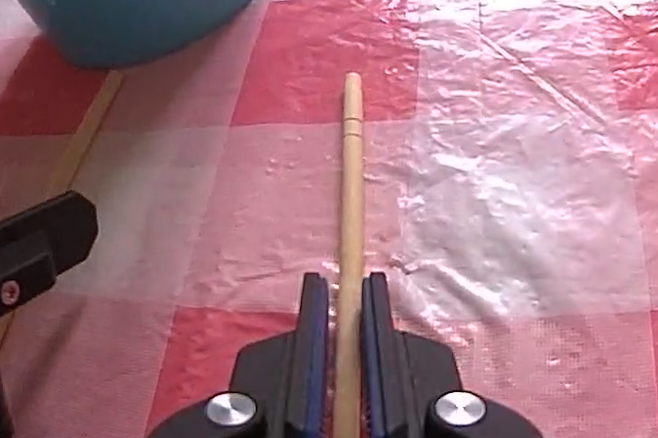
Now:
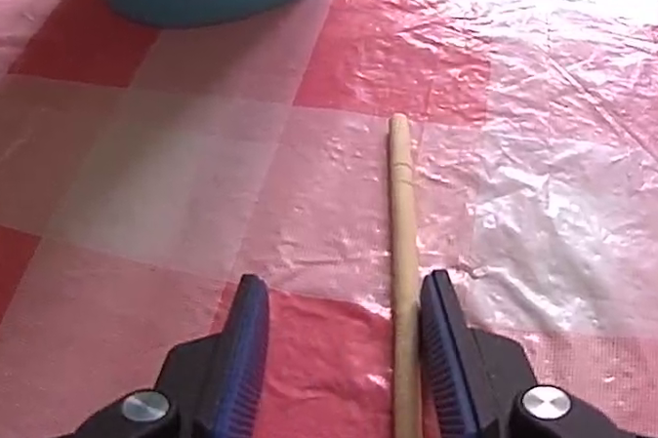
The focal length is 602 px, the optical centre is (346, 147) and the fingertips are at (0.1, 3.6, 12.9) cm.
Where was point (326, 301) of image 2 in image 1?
[266, 314]
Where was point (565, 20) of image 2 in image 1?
out of view
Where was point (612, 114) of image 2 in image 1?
[549, 81]
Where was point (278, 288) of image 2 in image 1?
[221, 306]
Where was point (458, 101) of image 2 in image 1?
[388, 95]
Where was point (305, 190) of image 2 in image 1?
[244, 207]
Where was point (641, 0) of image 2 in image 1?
out of view
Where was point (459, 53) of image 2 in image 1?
[388, 45]
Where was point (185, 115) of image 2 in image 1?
[135, 150]
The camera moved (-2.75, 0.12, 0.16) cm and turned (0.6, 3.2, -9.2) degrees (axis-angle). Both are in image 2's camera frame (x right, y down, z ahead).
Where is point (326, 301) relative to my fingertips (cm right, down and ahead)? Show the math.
Match in image 1: (266, 314)
Lens distortion: small
Without the rotation = (266, 314) rotated by (-0.6, -3.2, 9.2) degrees = (205, 305)
Shift in x = 205 - 326 = -121 px
Pixels from centre = 205 - 346 = -141 px
Depth = (focal length * move right - pixels from centre * move ahead) / shift = (602 * (-2.75) - (-141) * 0.16) / (-121) = (-1655.5 - (-22.56)) / (-121) = -1632.94 / (-121) = 13.5 cm
Right of the camera = (x - centre x) * depth / focal length = (326 - 346) * 13.5 / 602 = -0.4 cm
Down from the camera = (y - centre y) * depth / focal length = (301 - 147) * 13.5 / 602 = 3.5 cm
From the fingertips = (right, down, depth) - fingertips = (-0.4, 3.5, 13.5) - (0.1, 3.6, 12.9) = (-0.5, -0.1, 0.6) cm
Between the fingers? maybe
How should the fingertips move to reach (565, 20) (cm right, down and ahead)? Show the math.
Match in image 1: out of view, so can't triangulate
Depth ≈ 18.8 cm
Right of the camera ≈ 7.3 cm
Down from the camera ≈ -4.2 cm
From the fingertips = (right, down, depth) - fingertips = (7.3, -4.2, 18.8) - (0.1, 3.6, 12.9) = (7.2, -7.8, 5.9) cm
Between the fingers? no
